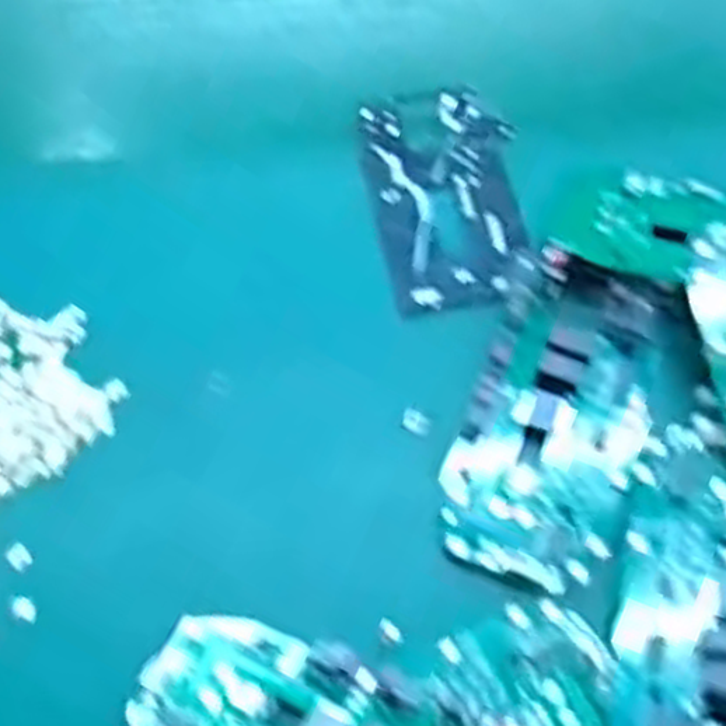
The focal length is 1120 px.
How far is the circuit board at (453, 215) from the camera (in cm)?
32.8
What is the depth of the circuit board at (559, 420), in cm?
29.2
